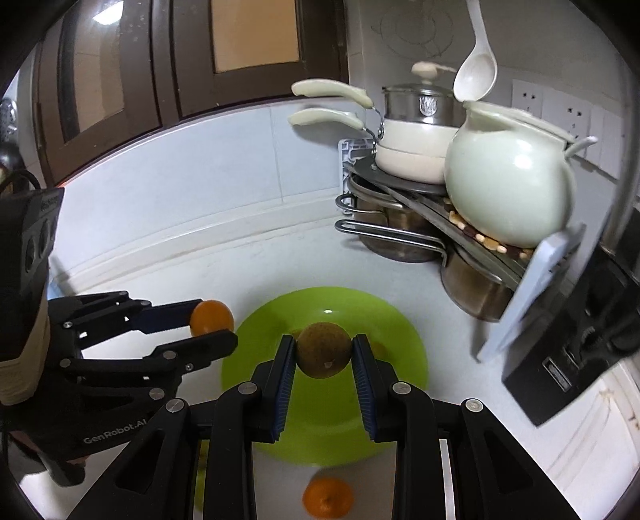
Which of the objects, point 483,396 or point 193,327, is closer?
point 193,327

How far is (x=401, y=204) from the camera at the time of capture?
12.52 inches

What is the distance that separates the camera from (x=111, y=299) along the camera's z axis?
4.99 inches

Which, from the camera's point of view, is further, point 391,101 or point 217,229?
point 217,229

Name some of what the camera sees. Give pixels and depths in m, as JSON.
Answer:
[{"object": "brown round fruit", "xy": [323, 351], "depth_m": 0.109}]

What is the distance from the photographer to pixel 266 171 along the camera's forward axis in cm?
43.2

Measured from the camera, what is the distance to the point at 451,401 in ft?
0.694

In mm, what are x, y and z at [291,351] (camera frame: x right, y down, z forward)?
(-14, 34, 106)

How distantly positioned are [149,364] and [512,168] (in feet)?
0.898

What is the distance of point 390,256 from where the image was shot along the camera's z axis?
15.49 inches

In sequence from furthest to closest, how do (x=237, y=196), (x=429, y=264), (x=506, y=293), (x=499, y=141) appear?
(x=237, y=196), (x=429, y=264), (x=506, y=293), (x=499, y=141)

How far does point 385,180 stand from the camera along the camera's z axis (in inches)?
12.87

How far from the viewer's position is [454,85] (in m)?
0.220

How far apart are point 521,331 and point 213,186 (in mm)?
548

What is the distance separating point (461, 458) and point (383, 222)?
1.095 ft

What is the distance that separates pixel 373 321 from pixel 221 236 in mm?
342

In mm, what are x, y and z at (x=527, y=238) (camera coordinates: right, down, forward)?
(185, -34, 167)

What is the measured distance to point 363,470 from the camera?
0.556 feet
